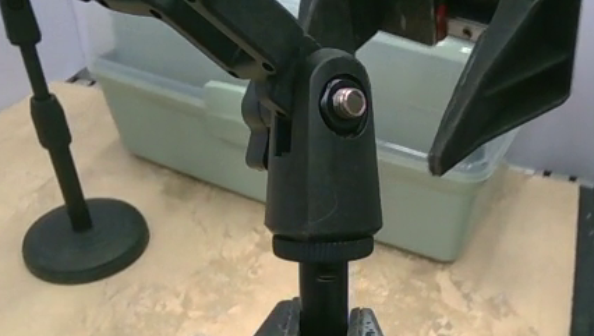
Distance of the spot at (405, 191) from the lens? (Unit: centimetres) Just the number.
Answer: 50.2
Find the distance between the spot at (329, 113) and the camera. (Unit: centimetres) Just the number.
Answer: 11.6
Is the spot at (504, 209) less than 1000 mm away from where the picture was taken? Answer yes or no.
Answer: Yes.
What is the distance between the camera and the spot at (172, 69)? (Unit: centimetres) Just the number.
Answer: 59.6
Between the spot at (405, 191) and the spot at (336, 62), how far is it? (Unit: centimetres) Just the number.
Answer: 39.5
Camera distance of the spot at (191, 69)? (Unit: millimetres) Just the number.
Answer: 581
